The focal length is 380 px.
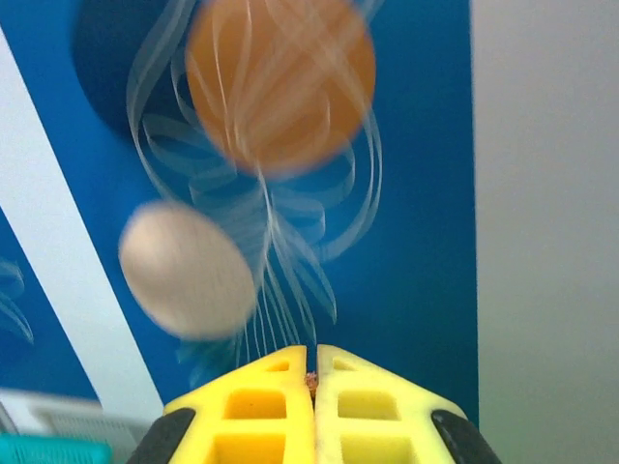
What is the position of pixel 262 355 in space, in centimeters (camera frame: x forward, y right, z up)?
(44.1, -5.2, -14.3)

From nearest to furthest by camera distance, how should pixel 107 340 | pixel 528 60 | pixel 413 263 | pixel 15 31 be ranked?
pixel 528 60, pixel 413 263, pixel 15 31, pixel 107 340

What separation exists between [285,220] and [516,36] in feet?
0.74

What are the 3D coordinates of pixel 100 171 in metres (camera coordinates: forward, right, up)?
(0.399, -0.219, 0.064)

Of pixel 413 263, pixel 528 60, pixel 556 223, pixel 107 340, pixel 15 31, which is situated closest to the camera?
pixel 528 60

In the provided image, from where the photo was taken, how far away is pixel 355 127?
30.3 centimetres

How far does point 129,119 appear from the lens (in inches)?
14.25

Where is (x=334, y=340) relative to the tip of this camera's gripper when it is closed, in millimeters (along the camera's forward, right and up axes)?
(306, 27, -81)

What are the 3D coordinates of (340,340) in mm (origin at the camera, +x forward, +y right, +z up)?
(397, 35, -114)

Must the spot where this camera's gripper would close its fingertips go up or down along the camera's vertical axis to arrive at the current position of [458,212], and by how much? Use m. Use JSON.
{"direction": "up", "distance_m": 0.050}

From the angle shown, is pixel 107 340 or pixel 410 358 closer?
pixel 410 358

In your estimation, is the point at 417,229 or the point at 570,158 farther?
the point at 417,229

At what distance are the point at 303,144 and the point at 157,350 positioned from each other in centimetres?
34.5

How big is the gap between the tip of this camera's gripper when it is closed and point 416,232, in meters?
0.25

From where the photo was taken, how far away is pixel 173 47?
0.32 meters

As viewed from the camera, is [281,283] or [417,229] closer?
[417,229]

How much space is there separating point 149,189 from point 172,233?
5.1cm

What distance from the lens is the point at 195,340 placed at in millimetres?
463

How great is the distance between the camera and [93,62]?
34.8 cm

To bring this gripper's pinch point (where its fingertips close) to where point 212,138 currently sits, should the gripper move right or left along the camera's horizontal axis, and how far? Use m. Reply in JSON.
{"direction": "left", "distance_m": 0.088}

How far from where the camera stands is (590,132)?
25.8cm

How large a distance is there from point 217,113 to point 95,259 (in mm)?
256

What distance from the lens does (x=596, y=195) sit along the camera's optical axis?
27.2 centimetres

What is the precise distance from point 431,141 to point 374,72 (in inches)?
2.65

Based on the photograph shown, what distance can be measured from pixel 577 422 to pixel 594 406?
0.081 ft

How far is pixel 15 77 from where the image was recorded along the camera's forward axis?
0.38m

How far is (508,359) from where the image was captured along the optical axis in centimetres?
34.8
